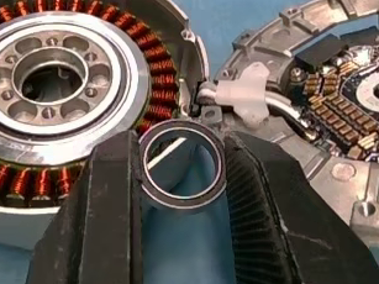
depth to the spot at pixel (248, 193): 85 mm
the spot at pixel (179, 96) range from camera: 149 mm
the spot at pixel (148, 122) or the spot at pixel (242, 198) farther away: the spot at pixel (148, 122)
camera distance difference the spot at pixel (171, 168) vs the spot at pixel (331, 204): 25 mm
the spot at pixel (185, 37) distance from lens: 156 mm
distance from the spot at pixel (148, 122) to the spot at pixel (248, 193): 60 mm
